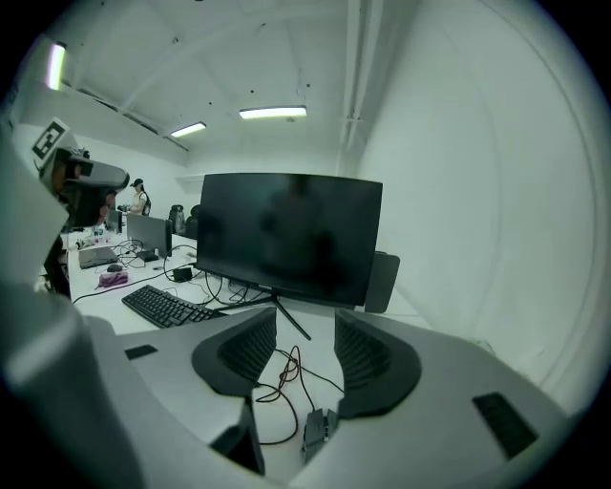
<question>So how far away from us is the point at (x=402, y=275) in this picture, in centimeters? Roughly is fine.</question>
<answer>about 84 centimeters</answer>
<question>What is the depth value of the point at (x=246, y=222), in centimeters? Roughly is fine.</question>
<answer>about 44 centimeters</answer>
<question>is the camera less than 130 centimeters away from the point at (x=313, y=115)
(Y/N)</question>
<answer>N</answer>
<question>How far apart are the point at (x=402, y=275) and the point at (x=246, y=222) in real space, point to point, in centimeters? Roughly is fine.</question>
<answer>about 96 centimeters</answer>
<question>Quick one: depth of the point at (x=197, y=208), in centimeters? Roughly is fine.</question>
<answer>about 141 centimeters</answer>
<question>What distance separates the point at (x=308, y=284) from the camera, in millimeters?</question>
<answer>about 431 millimeters</answer>
